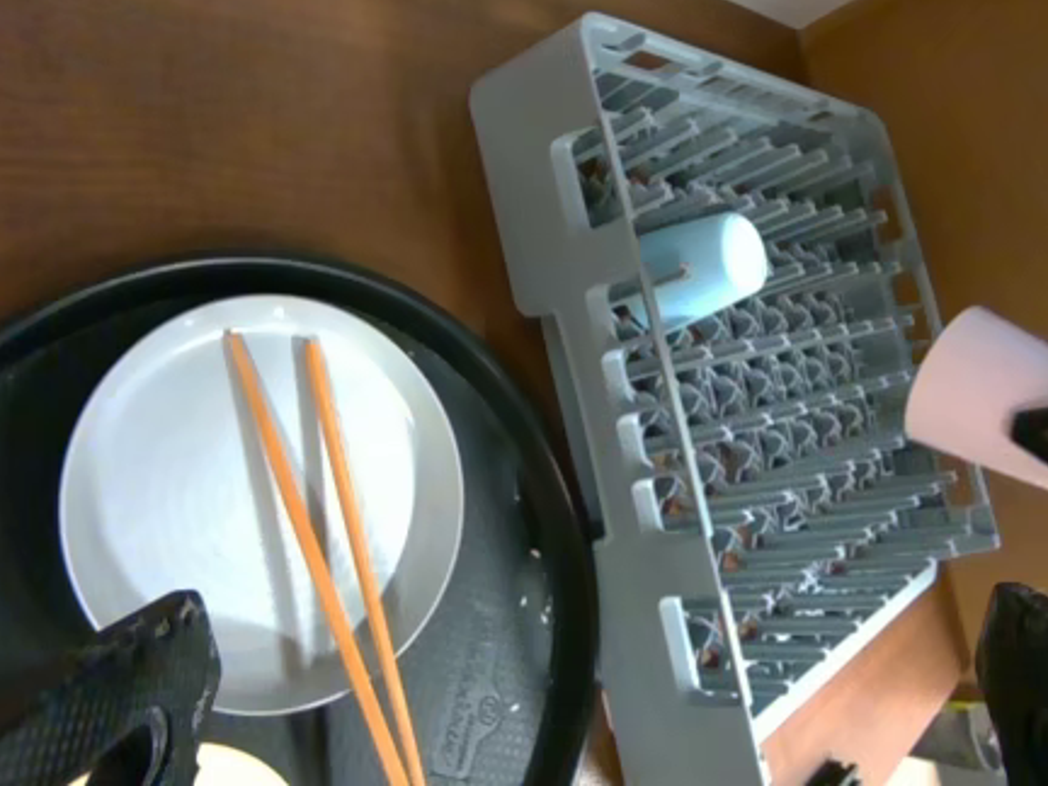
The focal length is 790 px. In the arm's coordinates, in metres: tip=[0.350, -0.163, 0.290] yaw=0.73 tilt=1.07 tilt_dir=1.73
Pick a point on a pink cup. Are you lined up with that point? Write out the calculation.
Pink cup: at (1000, 399)
Going straight down, the gripper lands at: (29, 641)
Offset right in the picture ≈ 0.326 m
Offset up in the picture ≈ 0.118 m
Picture right, in the arm's axes = (cos(yaw), sin(yaw)) = (cos(0.73), sin(0.73)) = (0.745, 0.667)
Picture up, in the arm's axes = (-sin(yaw), cos(yaw)) = (-0.667, 0.745)
Move = offset right × picture right + offset up × picture up = 0.326 × (0.745, 0.667) + 0.118 × (-0.667, 0.745) = (0.164, 0.305) m
Goal = tip + move = (0.350, -0.163) + (0.164, 0.305) = (0.514, 0.142) m
Length of the move = √(0.164² + 0.305²) = 0.346 m
Lined up (within 0.02 m)? 0.346 ≥ 0.02, so no
